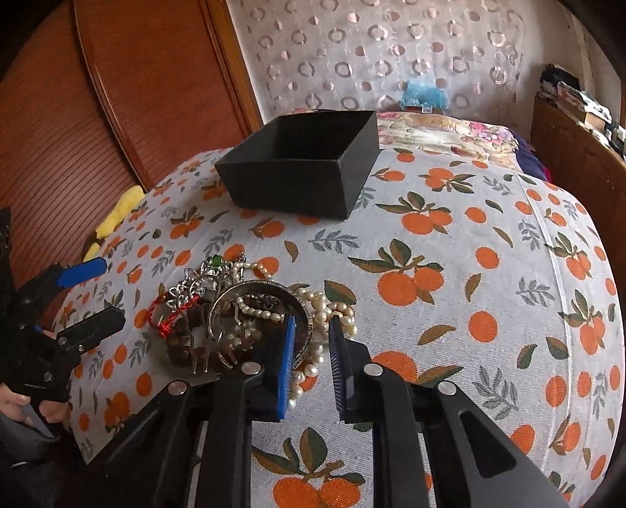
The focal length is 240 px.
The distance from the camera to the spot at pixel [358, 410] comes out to 6 cm.
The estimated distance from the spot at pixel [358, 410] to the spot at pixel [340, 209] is 15 cm.
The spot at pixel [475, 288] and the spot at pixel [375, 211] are 10 cm apart.
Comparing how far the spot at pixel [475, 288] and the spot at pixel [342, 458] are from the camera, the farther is the spot at pixel [475, 288].
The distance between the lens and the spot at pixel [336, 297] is 15 cm.
